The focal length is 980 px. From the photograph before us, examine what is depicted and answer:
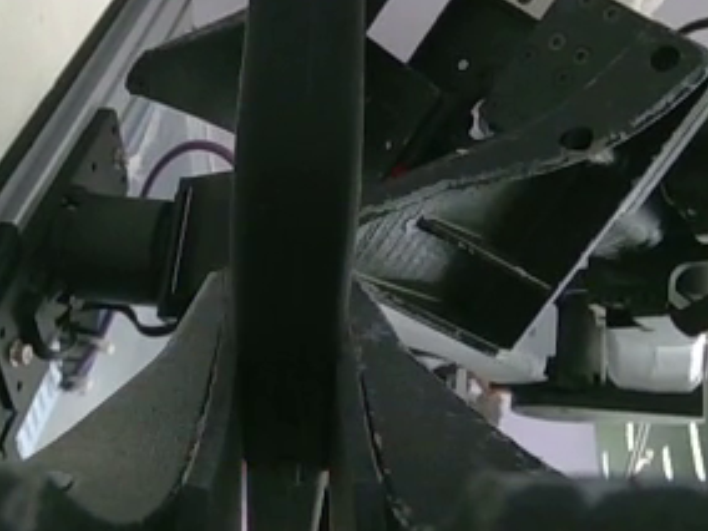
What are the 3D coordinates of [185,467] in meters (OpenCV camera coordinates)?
(-0.013, 0.016, 0.079)

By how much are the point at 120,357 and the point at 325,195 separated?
629 millimetres

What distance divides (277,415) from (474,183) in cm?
14.7

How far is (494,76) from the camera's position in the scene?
0.32m

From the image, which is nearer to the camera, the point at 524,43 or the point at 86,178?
the point at 524,43

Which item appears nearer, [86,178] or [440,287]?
[440,287]

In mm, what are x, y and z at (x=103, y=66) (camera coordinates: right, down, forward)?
(-159, -126, 604)

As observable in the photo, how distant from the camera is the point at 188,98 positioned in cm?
29.8

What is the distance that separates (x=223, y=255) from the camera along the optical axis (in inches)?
20.14

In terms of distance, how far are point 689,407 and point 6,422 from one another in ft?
1.11

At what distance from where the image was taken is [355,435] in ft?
0.29

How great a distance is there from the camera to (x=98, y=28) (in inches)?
23.94

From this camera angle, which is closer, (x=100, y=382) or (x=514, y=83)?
(x=514, y=83)

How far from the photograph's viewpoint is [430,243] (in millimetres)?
256

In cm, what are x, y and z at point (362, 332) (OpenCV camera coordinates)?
(0.1, 0.8, 11.5)

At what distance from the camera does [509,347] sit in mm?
276

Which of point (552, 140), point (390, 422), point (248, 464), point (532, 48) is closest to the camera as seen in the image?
point (390, 422)

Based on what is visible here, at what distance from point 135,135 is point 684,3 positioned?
0.42m

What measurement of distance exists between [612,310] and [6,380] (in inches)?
11.83

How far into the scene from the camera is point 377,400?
0.10m

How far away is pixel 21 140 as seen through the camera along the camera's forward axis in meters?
0.51

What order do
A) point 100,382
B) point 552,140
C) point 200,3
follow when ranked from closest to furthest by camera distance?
point 552,140 → point 100,382 → point 200,3

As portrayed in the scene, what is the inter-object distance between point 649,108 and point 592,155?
2.0 cm
